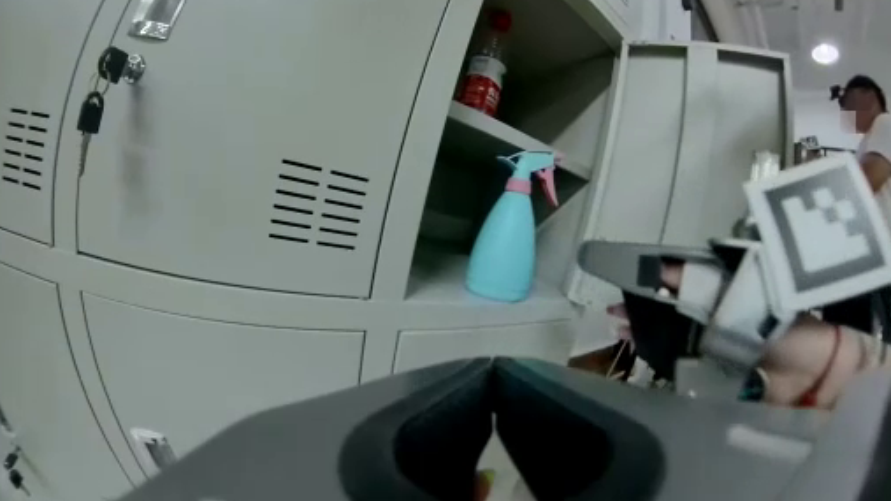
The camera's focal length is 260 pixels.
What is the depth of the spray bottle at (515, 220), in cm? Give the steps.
Actual size ≈ 18.5 cm
Opposite edges: (491, 300), (537, 152)
Size in pixels = sqrt((537 - 491)^2 + (300 - 152)^2) = 155 px
Distance = focal length * actual size / size in pixels = 260 * 18.5 / 155 = 31.0 cm
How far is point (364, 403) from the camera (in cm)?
6.4
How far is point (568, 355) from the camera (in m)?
0.385
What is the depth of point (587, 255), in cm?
16.8
